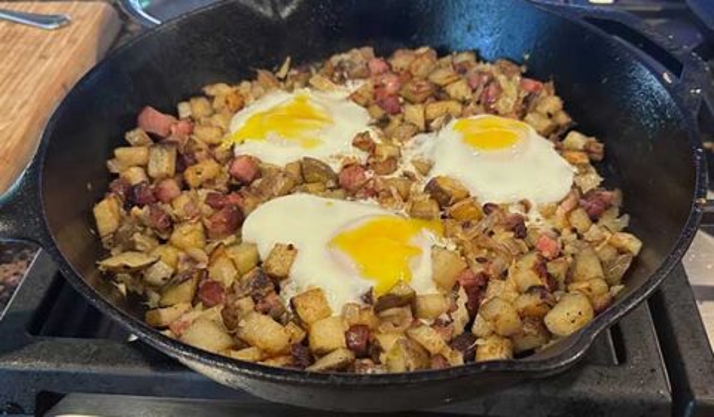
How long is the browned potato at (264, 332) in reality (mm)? 24 mm.
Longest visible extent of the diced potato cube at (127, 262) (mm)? 26 mm.
